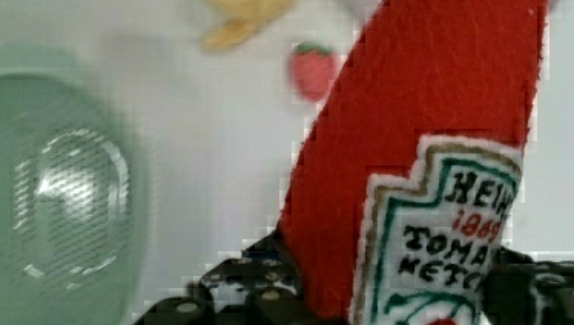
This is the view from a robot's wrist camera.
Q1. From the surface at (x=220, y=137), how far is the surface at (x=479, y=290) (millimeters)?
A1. 356 mm

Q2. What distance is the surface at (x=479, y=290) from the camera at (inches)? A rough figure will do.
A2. 5 in

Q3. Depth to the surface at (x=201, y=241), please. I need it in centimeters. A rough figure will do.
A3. 45 cm

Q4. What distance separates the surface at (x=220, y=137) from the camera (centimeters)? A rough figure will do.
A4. 46 cm

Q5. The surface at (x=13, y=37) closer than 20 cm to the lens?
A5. No

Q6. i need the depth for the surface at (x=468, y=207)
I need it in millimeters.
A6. 119 mm

